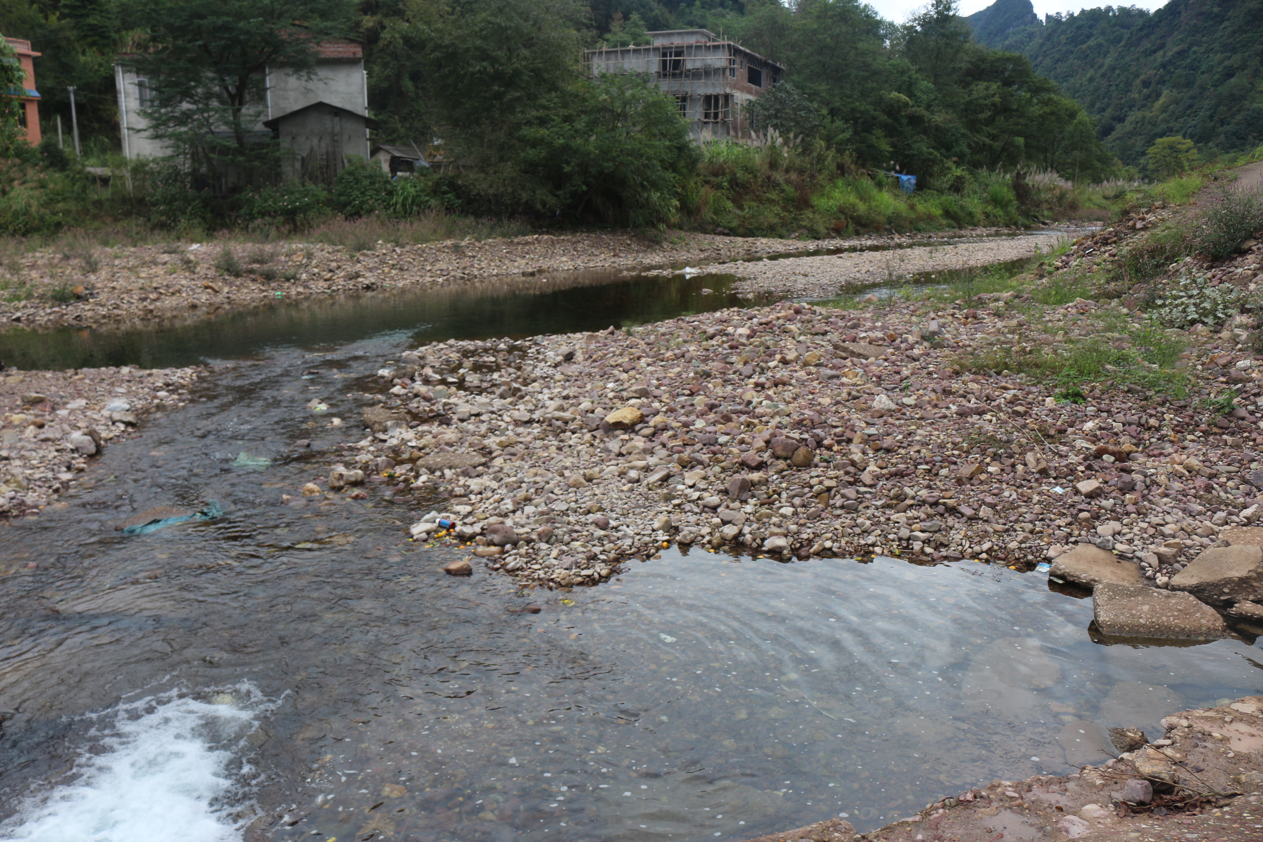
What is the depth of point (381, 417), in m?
7.699
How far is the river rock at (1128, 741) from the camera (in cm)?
330.3
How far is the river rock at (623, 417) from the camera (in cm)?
669.5
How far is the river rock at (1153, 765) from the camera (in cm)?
305.1
